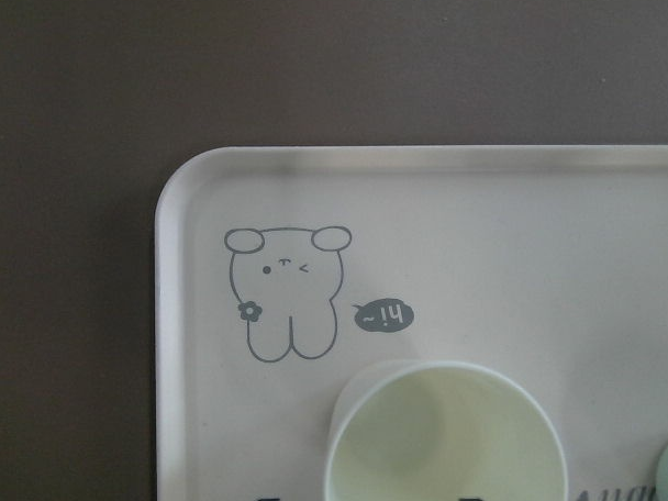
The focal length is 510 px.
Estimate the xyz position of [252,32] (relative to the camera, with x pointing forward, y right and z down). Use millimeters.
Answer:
(254, -41, -109)

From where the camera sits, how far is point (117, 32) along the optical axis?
248mm

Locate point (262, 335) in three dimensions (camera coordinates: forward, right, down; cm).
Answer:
(23.9, -3.4, 4.0)

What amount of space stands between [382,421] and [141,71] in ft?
0.667

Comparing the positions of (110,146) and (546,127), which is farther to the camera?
(546,127)

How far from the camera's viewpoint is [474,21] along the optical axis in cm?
26.7

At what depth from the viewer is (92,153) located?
24.1 centimetres

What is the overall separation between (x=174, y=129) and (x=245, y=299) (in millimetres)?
89

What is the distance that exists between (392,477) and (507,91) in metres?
0.200

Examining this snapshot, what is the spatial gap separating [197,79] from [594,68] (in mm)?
207

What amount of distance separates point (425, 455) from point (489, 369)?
51 mm

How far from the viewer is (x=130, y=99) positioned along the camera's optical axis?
24.5 cm

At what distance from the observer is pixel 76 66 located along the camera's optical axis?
0.801ft

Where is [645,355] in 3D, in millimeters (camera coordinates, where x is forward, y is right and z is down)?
(256, 156, 53)

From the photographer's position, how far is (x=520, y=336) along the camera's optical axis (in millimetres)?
251

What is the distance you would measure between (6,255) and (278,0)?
179mm

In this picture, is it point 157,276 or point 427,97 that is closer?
point 157,276

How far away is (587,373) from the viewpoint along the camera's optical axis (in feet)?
0.827

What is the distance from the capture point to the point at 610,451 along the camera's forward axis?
9.80 inches

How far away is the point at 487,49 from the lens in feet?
0.872
